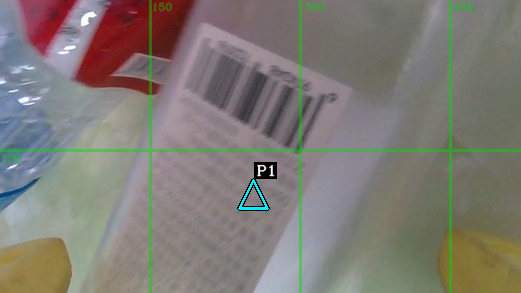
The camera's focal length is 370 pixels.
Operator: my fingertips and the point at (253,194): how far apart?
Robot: 3.6 cm
